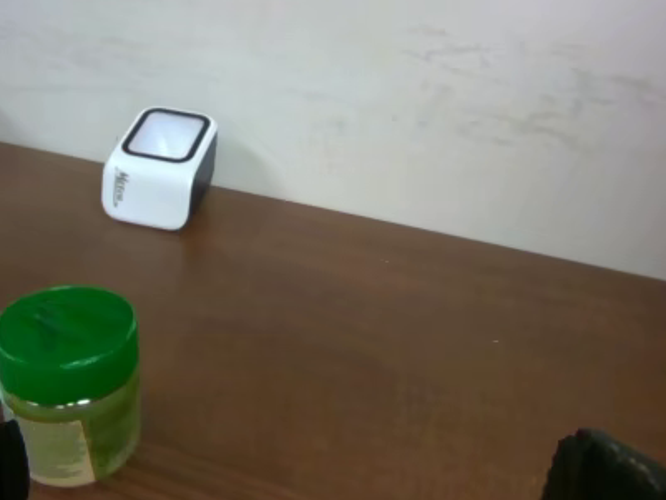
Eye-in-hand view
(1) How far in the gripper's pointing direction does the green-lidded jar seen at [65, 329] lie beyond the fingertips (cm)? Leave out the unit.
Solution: 14.7
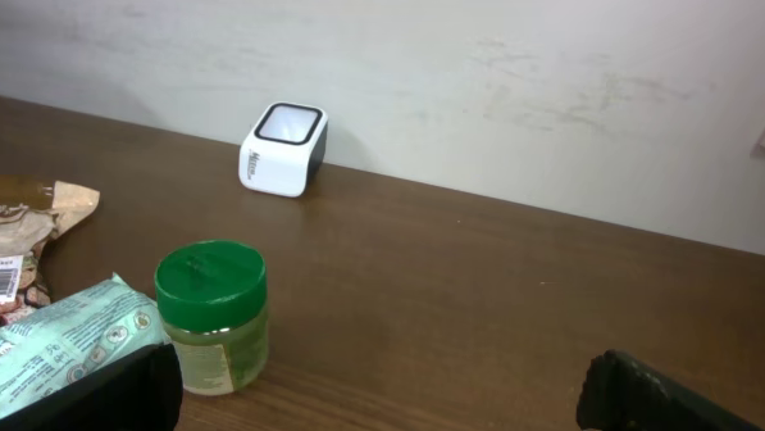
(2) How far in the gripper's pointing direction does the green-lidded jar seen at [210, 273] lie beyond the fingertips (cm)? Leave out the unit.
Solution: 14.8
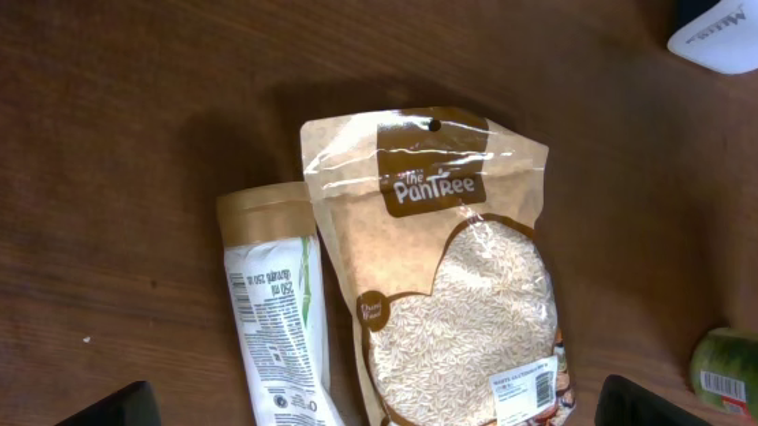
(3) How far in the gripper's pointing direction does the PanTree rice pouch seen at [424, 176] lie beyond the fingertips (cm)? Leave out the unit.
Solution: 19.4
